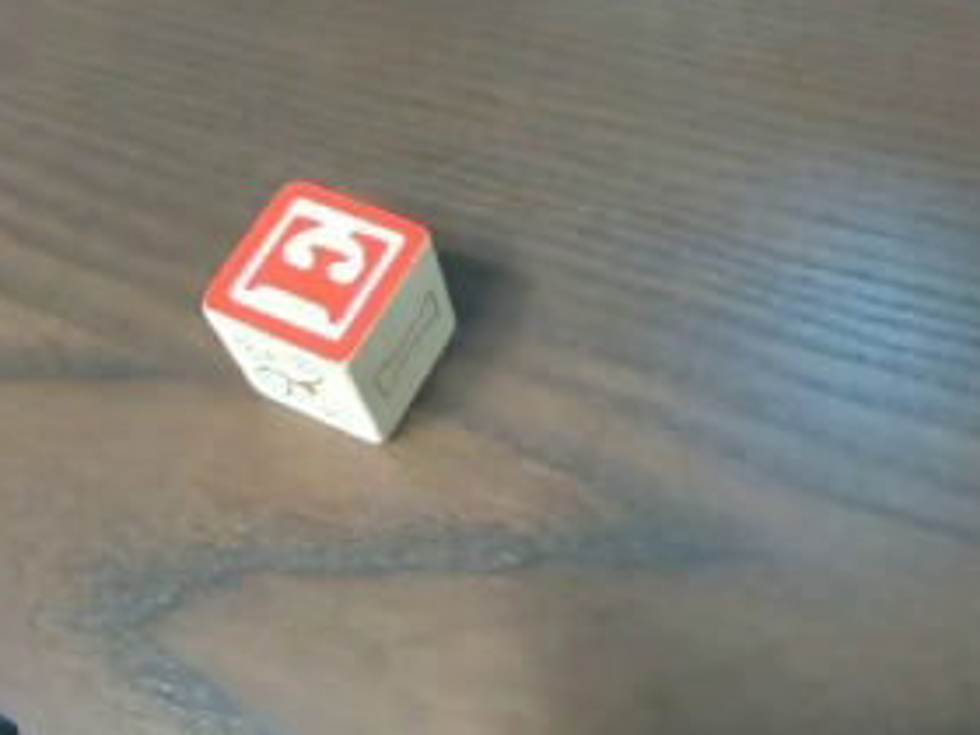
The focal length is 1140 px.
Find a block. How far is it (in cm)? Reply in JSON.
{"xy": [323, 299], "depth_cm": 19.0}
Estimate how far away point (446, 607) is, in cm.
19.4
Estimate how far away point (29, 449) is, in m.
0.21
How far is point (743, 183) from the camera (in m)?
0.23
